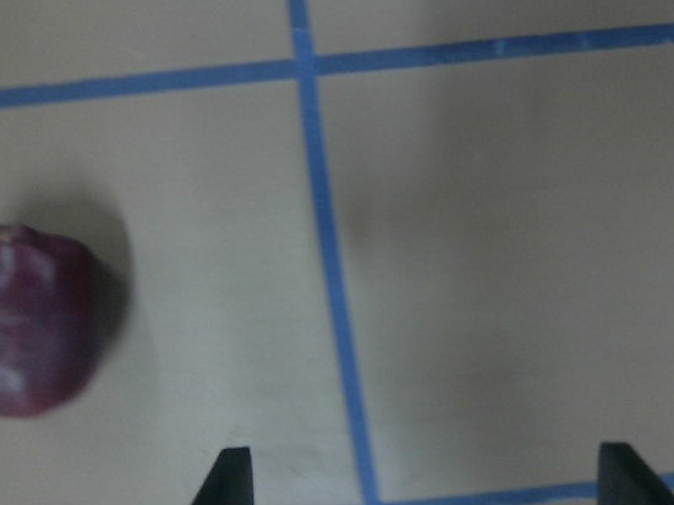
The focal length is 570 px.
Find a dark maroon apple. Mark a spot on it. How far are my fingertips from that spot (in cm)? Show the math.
Where the fingertips would meet: at (421, 457), depth ≈ 16.0 cm
Dark maroon apple: at (40, 352), depth ≈ 26.4 cm
Forward = object depth − fingertip depth = 26.4 − 16.0 = 10.4 cm
Right of the fingertips ≈ -16.9 cm
Down from the fingertips ≈ -1.1 cm
Straight-line distance = √(forward² + right² + down²) = √(10.4² + (-16.9)² + (-1.1)²) = 19.9 cm
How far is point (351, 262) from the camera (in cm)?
28.6
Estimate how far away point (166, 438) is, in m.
0.296
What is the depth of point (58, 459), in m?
0.298
